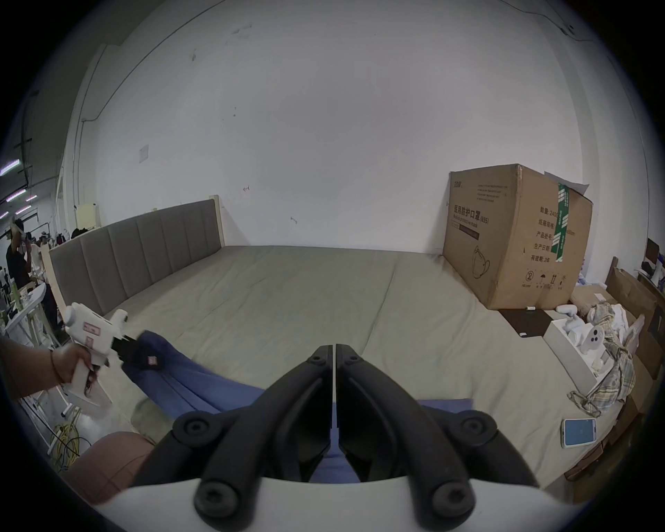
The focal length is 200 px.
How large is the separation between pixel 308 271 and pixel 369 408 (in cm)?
80.8

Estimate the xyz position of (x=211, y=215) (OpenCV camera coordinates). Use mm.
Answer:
(-826, -344, 1154)

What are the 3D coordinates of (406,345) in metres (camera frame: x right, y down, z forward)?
(0.180, 0.191, 0.431)

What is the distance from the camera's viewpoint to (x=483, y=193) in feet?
1.938

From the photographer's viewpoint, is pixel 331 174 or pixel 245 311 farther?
pixel 331 174

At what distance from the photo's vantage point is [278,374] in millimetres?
359

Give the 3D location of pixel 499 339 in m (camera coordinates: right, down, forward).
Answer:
(0.473, 0.207, 0.399)

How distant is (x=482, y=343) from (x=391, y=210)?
33.45 inches

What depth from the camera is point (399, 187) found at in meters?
1.008

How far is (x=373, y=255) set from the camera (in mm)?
1052

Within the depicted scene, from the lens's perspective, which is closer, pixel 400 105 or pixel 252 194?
pixel 400 105

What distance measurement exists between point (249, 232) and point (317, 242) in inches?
19.05

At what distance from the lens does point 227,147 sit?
106.2 centimetres

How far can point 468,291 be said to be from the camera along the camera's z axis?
0.660 meters

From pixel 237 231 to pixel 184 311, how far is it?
86.2 cm

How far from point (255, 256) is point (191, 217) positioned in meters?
0.497

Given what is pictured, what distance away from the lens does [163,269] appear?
79.8 cm

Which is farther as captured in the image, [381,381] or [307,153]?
[307,153]

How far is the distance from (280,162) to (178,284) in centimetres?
88.5

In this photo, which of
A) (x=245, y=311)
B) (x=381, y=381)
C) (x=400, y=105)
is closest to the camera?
(x=381, y=381)

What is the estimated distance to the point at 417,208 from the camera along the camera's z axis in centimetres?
103.2

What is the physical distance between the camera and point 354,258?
1.004m

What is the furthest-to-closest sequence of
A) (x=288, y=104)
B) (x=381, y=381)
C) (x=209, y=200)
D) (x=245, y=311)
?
1. (x=209, y=200)
2. (x=288, y=104)
3. (x=245, y=311)
4. (x=381, y=381)
